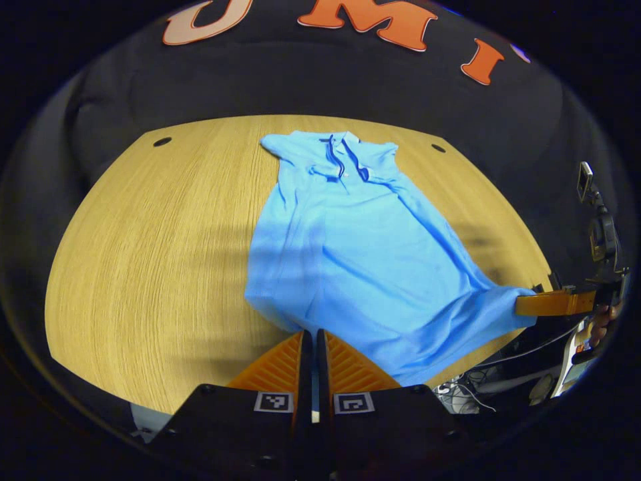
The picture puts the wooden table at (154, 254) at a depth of 22.4 centimetres.
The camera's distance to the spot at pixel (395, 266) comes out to 25.9 centimetres.
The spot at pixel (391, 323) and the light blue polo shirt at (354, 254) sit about 10.5 centimetres from each other.
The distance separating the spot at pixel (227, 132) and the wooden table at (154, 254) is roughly 41.6 centimetres.
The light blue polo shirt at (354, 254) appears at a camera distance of 26.3 centimetres.
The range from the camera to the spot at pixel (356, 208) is 32.0 centimetres.
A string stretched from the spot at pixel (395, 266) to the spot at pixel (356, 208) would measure 11.8 centimetres.
